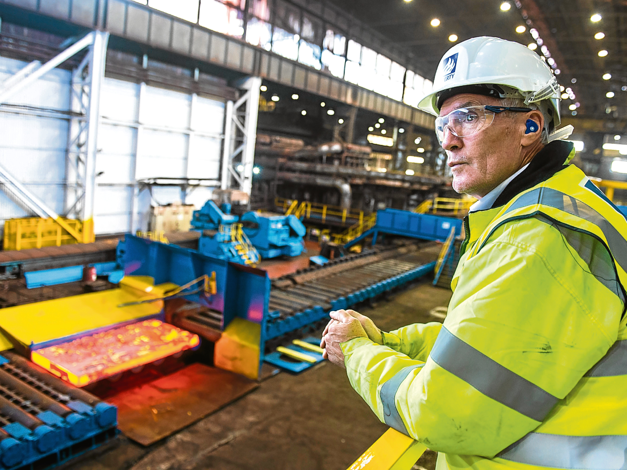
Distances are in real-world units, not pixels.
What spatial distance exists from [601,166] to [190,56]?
32441 mm

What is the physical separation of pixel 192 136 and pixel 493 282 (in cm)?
1676

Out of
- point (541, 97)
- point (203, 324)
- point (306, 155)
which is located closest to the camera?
point (541, 97)

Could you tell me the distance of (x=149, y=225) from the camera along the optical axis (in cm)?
1537

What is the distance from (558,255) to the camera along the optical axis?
927 mm

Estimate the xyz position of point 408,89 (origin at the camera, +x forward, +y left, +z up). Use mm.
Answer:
(26770, -5882, 8997)

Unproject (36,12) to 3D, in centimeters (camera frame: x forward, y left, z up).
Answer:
(1062, 688, 553)

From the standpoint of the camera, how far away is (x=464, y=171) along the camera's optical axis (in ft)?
4.74

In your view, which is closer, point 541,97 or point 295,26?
point 541,97

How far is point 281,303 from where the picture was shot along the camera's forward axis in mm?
8280

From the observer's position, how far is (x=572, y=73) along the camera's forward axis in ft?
87.9

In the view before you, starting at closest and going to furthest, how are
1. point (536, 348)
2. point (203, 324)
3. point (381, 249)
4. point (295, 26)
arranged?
1. point (536, 348)
2. point (203, 324)
3. point (381, 249)
4. point (295, 26)

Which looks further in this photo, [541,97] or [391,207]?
[391,207]

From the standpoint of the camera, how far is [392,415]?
117cm

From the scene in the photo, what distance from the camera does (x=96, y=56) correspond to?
11.9m

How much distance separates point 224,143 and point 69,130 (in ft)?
20.5

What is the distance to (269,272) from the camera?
14.3 meters

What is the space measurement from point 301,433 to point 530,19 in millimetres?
17794

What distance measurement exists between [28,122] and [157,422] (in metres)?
10.4

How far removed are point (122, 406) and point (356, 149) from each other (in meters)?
19.2

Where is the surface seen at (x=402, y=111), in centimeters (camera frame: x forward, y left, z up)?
(2629, -540, 748)

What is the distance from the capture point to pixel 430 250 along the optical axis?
607 inches

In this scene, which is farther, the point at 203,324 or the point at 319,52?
the point at 319,52
